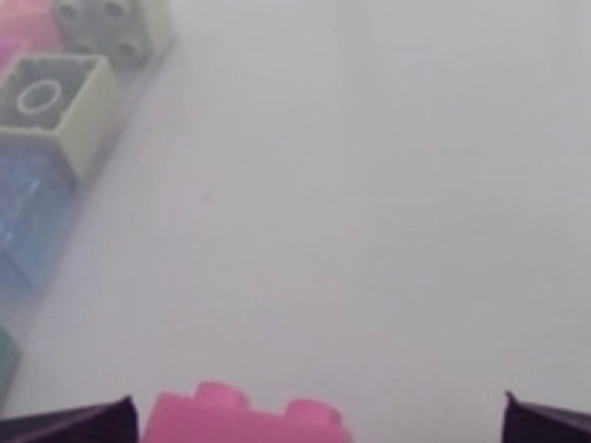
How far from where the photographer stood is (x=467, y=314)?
13.5cm

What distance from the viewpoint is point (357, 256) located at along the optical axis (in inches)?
5.86

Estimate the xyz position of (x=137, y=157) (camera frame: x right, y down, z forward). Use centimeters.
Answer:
(-4.5, -1.8, 18.3)

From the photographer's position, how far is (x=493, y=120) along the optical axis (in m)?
0.167

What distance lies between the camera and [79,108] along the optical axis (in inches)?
6.84

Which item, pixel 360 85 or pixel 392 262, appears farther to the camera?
pixel 360 85

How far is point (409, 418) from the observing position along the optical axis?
0.403 ft

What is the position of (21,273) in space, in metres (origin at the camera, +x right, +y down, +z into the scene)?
(-0.066, 0.012, 0.149)

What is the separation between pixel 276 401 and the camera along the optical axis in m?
0.130

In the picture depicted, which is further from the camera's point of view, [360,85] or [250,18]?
[250,18]

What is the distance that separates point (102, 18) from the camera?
0.191m

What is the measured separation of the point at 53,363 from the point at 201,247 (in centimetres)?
4.6

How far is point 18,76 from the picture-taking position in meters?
0.180

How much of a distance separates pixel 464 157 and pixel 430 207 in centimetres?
1.8

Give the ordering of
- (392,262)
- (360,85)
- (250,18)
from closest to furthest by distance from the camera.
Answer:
(392,262), (360,85), (250,18)

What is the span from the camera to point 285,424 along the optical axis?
0.095 metres

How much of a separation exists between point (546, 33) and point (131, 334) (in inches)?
5.82

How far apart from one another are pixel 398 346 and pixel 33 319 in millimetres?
89

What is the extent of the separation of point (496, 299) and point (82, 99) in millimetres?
121

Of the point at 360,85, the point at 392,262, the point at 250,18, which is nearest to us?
the point at 392,262

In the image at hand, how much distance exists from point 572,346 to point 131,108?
0.471ft

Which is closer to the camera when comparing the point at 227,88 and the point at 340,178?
the point at 340,178

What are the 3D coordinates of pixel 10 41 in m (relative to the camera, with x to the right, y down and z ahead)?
(-0.094, -0.060, 0.197)
